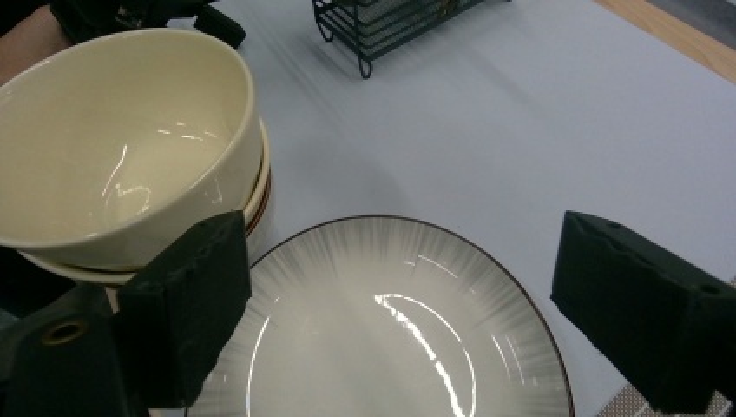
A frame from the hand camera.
Using depth, how far is the spot at (549, 221) from the spot at (35, 167)?
0.306 m.

Note to self: check how much farther the spot at (446, 223) is from the camera than the spot at (78, 113).
0.065 m.

From where this photo was taken, how far away is the spot at (419, 134)?
0.305 m.

Tell me how far it is between the spot at (78, 113) and the spot at (419, 134).
0.223 m.

Are the camera and the spot at (549, 221) separated by more than 0.1 m?
Yes.

Camera-to-spot at (35, 167) range?
0.186 m.

the spot at (200, 51) vs the spot at (717, 68), which is further away
The spot at (717, 68).

If I drew a straight line from the spot at (200, 51) to the spot at (446, 223), how long would it be?
0.184 m.

